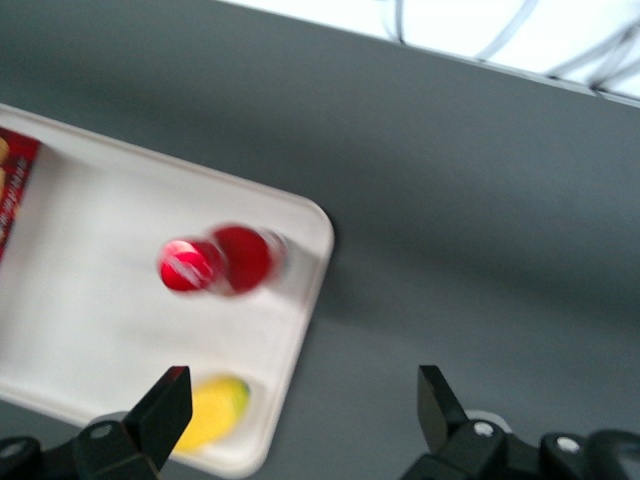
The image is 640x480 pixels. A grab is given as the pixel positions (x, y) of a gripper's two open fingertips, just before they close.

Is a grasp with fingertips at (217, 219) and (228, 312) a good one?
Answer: Yes

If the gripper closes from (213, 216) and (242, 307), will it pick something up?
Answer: Yes

